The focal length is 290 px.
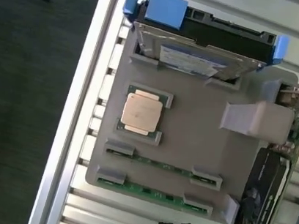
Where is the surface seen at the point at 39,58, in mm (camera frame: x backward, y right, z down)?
(-1215, -453, -218)

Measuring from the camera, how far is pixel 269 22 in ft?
1.175

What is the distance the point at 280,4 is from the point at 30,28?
1097mm

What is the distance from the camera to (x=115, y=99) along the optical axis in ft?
1.176

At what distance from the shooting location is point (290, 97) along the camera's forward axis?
0.989 ft

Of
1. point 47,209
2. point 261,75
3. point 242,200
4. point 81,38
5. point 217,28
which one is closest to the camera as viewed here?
point 217,28

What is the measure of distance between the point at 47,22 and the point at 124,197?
3.429 ft

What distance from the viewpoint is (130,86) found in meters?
0.346

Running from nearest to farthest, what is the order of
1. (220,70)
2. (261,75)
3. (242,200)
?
(220,70) → (242,200) → (261,75)

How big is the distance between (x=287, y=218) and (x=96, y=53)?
12.87 inches

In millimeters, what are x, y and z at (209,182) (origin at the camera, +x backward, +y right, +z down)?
(-334, 71, 84)

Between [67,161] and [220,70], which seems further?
[67,161]

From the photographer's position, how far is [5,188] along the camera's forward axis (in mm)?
1222

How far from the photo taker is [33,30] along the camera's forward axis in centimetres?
121.5

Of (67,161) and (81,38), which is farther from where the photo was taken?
(81,38)

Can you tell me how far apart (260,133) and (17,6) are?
1261 mm

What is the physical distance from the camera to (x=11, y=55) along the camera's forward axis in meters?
1.218

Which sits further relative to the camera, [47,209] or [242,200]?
[47,209]

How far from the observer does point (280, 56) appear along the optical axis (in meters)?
0.195

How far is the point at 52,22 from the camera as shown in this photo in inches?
47.72

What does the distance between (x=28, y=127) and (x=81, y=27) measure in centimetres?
46.8

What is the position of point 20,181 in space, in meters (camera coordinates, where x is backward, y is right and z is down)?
(-1.220, -0.545, 0.296)

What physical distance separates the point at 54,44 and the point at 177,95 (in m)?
0.990
